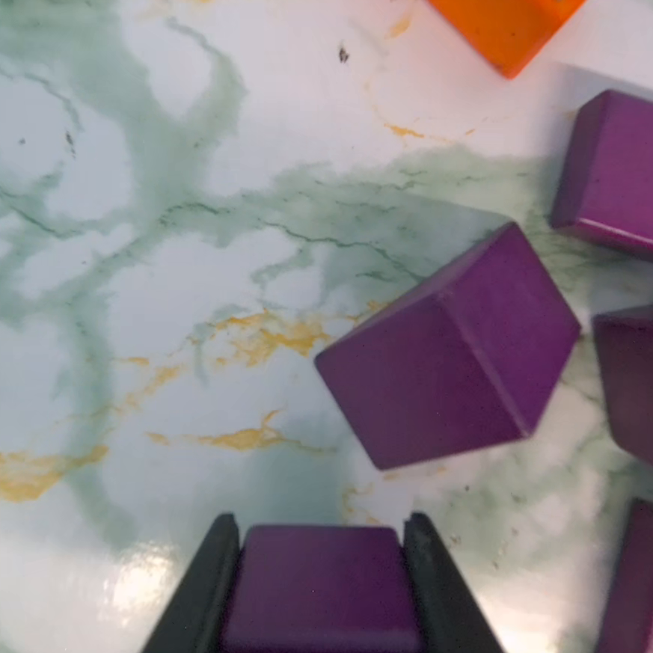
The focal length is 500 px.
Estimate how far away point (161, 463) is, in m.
0.120
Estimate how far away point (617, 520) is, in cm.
11.8
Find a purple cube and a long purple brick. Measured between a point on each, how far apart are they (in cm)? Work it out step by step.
Purple cube: at (440, 375), depth ~ 9.7 cm
Long purple brick: at (320, 644), depth ~ 6.7 cm
Gap across the image ~ 3.6 cm
Depth gap = 9.7 - 6.7 = 3.0 cm
Straight-line distance = sqrt(gap across the image**2 + depth gap**2) = sqrt(3.6**2 + 3.0**2) = 4.7 cm
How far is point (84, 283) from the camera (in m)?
0.122
